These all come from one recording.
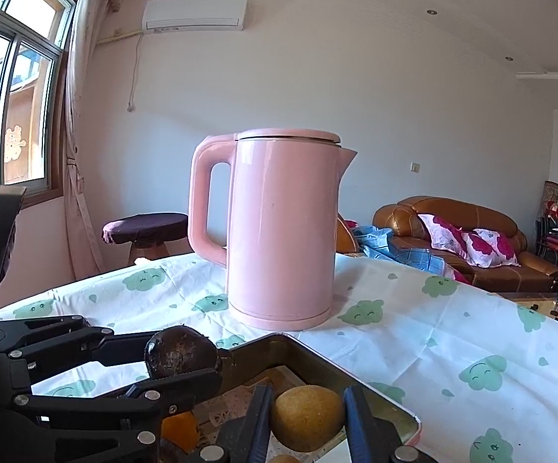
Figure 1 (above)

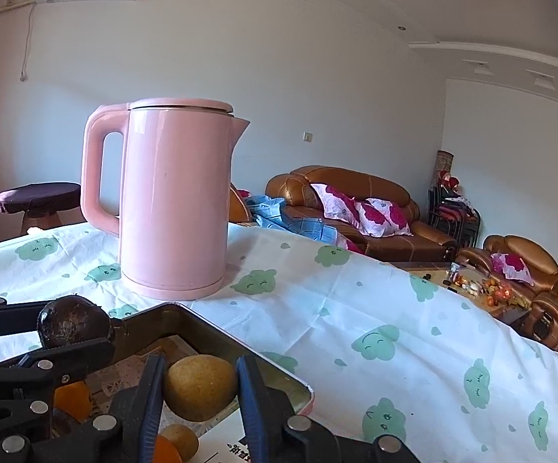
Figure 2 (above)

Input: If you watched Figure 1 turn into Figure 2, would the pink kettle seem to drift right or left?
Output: left
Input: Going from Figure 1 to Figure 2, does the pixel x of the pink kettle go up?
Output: no
